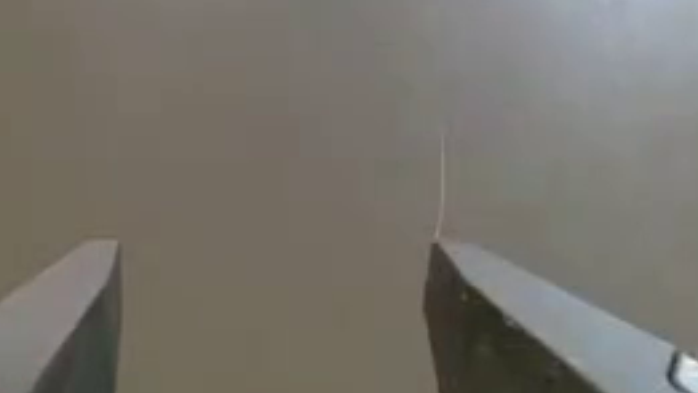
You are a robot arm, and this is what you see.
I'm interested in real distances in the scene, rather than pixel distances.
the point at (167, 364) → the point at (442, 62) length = 11.8 centimetres
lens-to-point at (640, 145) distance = 23.6 centimetres
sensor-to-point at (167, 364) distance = 18.5 centimetres
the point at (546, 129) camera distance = 23.7 centimetres
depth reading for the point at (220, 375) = 18.5 centimetres
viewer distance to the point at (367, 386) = 18.7 centimetres
